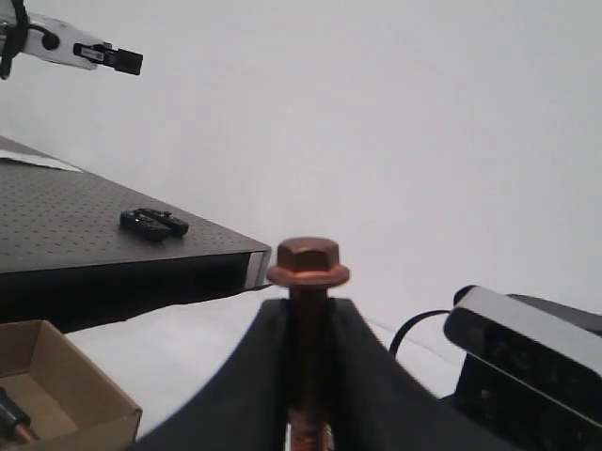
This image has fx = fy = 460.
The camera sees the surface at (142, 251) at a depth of 0.67 m.
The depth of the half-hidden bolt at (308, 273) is 0.11 m.
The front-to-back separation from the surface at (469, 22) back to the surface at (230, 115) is 0.24 m.
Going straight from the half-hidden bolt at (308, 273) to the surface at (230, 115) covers 0.91 m.
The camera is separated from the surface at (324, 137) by 0.87 m.
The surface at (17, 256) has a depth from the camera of 0.52 m.
